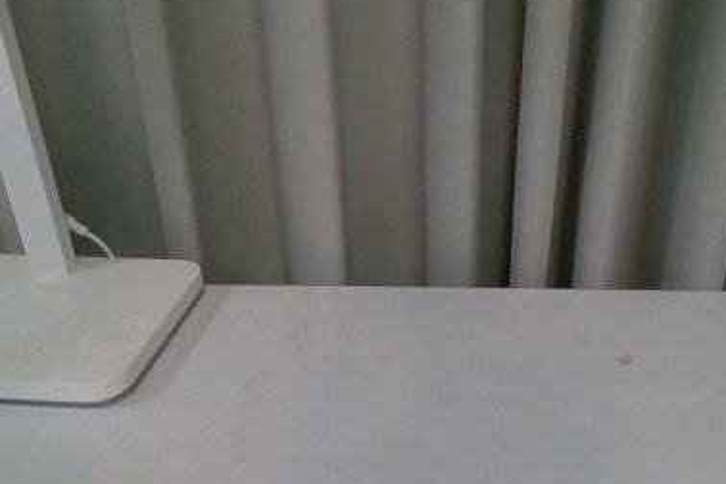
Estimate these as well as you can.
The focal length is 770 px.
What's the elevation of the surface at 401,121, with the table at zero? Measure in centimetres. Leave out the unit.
10.1
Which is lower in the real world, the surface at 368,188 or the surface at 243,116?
surface at 368,188
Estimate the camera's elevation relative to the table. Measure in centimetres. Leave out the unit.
24.8
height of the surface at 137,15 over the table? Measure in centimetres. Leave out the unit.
17.8
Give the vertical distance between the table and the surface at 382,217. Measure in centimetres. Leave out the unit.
2.6
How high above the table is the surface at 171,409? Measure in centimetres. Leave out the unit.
0.0
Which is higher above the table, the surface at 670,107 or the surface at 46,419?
surface at 670,107
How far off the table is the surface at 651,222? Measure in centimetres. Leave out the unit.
3.5
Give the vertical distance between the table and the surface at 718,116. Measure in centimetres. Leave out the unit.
12.0
